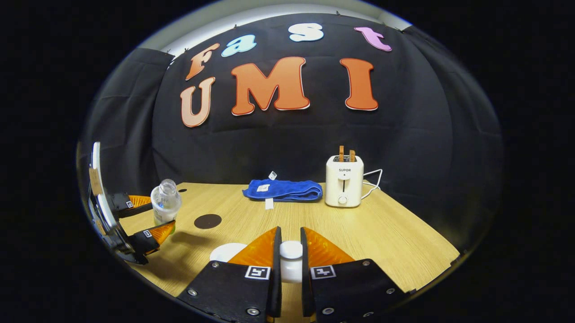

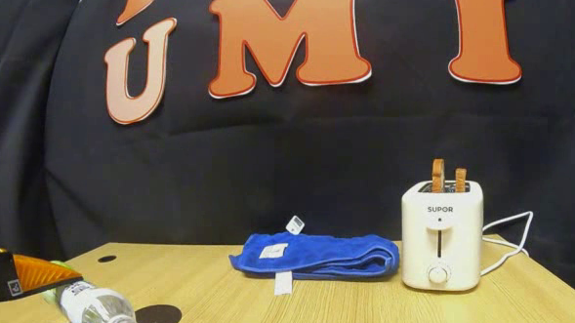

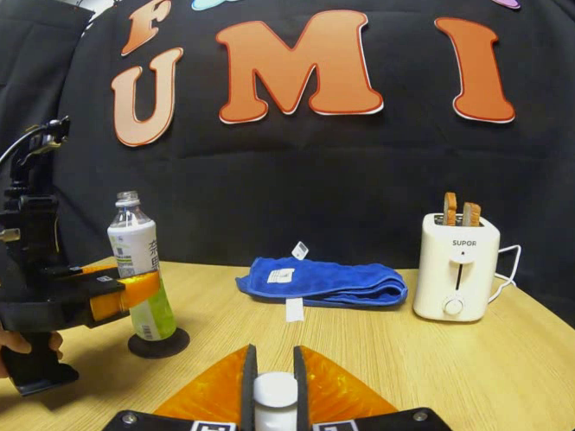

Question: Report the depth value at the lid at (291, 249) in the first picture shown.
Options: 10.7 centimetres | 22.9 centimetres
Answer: 10.7 centimetres

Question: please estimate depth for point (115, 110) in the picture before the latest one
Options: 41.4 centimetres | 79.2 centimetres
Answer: 79.2 centimetres

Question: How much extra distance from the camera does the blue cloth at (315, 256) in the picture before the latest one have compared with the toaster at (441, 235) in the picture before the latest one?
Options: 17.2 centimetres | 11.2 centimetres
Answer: 17.2 centimetres

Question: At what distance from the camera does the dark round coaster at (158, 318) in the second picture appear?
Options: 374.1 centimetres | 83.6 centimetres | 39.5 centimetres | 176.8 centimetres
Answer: 39.5 centimetres

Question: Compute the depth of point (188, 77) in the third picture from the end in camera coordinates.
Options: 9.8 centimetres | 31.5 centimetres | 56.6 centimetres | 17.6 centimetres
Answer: 56.6 centimetres

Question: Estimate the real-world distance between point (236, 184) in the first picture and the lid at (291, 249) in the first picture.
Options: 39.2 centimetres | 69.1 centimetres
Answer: 69.1 centimetres

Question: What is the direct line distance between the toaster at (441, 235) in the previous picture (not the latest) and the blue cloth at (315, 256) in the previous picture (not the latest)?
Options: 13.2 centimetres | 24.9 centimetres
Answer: 24.9 centimetres

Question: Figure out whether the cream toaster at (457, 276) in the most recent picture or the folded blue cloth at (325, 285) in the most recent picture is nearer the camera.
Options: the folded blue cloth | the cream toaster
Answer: the cream toaster

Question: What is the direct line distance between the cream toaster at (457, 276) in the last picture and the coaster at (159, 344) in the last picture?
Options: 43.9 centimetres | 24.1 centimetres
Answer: 43.9 centimetres

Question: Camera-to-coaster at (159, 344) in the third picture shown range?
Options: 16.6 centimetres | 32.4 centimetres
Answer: 32.4 centimetres

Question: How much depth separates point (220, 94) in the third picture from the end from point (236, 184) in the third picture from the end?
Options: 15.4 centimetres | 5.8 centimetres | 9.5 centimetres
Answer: 15.4 centimetres

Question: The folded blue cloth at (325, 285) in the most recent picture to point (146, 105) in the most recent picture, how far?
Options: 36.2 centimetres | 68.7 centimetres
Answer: 68.7 centimetres

